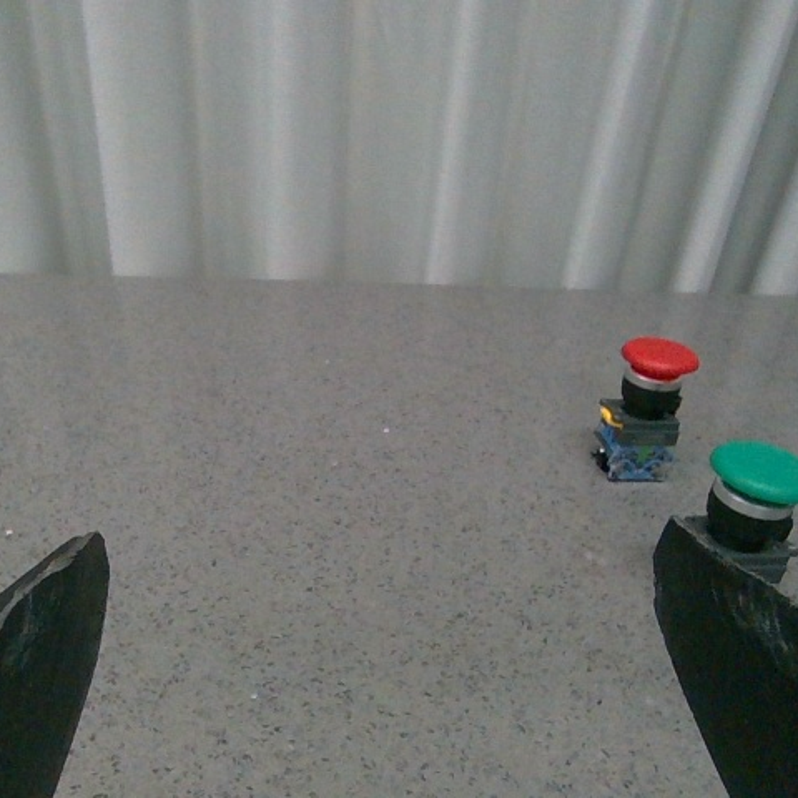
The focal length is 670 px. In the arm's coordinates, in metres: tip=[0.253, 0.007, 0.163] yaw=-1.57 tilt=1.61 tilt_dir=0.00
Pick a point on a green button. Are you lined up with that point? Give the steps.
Green button: at (758, 469)
Spot straight below the gripper: below the image
Error right in the image ≈ 0.172 m
Error up in the image ≈ 0.140 m
Image right, in the arm's axes = (cos(yaw), sin(yaw)) = (cos(-1.57), sin(-1.57)) = (0.001, -1.000)
Image up, in the arm's axes = (-sin(yaw), cos(yaw)) = (1.000, 0.001)
Move = error right × image right + error up × image up = 0.172 × (0.001, -1.000) + 0.140 × (1.000, 0.001) = (0.140, -0.172) m
Target = tip + move = (0.253, 0.007) + (0.140, -0.172) = (0.393, -0.165) m
Length of the move = √(0.140² + (-0.172)²) = 0.222 m
Lined up (within 0.02 m)? 0.222 ≥ 0.02, so no
